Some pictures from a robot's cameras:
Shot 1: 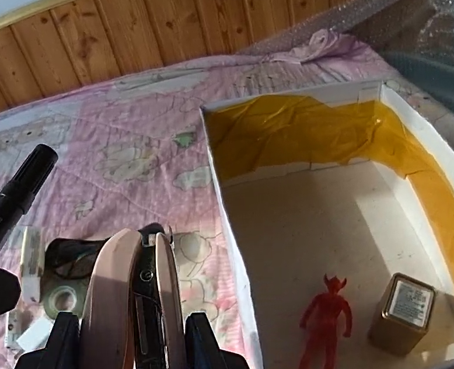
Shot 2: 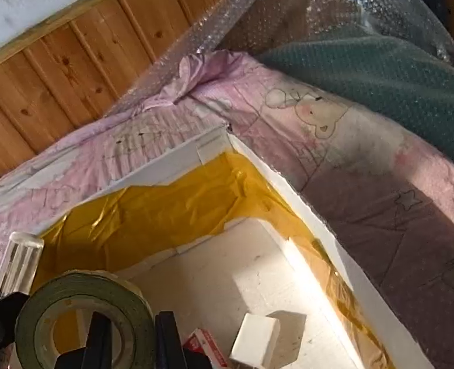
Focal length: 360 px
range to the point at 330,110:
435 mm
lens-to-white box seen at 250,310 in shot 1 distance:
212 mm
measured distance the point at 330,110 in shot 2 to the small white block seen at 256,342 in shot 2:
293 mm
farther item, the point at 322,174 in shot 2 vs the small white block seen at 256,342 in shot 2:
the point at 322,174 in shot 2
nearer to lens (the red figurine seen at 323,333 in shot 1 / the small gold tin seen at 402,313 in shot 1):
the small gold tin
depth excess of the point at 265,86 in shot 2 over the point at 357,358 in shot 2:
274 mm
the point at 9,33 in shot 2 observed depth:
476 mm
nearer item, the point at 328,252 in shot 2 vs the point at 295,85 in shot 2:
the point at 328,252 in shot 2
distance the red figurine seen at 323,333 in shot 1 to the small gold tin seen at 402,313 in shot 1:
76 mm
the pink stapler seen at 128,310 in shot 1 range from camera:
104 mm
